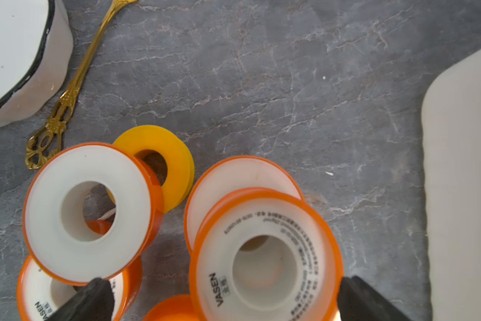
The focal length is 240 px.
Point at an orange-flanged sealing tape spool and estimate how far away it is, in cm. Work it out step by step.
Location: (77, 255)
Endpoints: (39, 170), (138, 255)
Size in pixels = √((138 − 39)² + (255 − 170)²) = 130 px
Real size ≈ 7.1 cm
Depth = focal length × real size ÷ size in pixels = 240 × 7.1 ÷ 130 = 13.1 cm
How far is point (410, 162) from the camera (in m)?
0.193
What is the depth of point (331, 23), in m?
0.202
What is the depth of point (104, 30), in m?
0.194
